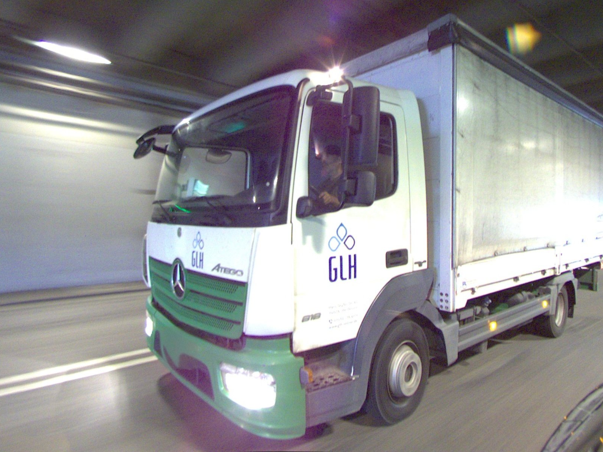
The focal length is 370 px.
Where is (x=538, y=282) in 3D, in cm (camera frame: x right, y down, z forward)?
(312, 71, 507)

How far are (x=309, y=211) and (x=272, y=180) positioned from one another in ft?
7.48

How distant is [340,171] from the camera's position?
2.46 m

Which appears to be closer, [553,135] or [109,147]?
[553,135]

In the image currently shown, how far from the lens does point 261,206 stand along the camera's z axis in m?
2.58

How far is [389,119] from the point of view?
2209 mm

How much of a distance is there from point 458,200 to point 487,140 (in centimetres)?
63

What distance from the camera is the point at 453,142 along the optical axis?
3.21 metres

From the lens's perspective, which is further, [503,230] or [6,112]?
[6,112]

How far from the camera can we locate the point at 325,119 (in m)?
2.37

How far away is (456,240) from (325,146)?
5.10 feet

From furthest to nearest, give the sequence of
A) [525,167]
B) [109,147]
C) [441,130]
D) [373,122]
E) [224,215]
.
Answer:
1. [109,147]
2. [525,167]
3. [441,130]
4. [224,215]
5. [373,122]

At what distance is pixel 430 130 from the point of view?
11.2ft

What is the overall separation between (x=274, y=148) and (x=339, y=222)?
2439 millimetres

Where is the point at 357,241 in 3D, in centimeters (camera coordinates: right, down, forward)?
(37, 10, 252)

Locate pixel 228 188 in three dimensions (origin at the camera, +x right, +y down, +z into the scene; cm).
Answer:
(-60, -29, 307)

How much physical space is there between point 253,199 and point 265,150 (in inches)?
78.0

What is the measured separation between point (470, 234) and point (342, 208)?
4.50 feet

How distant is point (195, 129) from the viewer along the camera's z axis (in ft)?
12.4

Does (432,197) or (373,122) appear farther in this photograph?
(432,197)

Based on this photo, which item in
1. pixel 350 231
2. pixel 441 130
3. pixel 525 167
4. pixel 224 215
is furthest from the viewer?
pixel 525 167

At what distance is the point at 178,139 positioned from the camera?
3.66m

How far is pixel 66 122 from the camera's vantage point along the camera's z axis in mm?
7721
